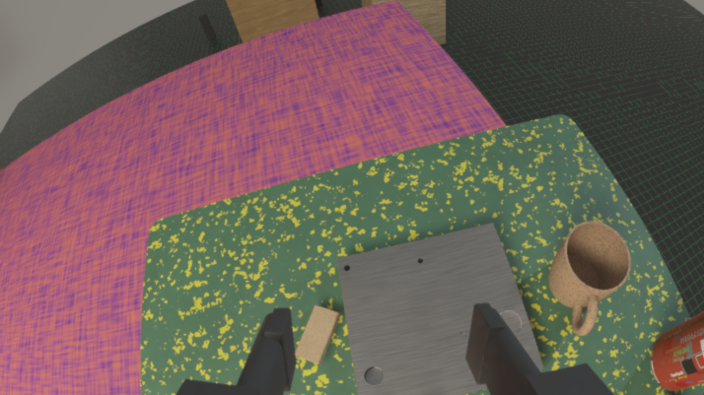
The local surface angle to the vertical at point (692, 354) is 0 degrees.
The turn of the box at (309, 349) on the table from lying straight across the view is 70 degrees.
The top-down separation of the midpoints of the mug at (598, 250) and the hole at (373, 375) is 9 inches.
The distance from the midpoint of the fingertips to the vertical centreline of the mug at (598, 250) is 8 inches.
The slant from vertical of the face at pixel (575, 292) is 2 degrees.
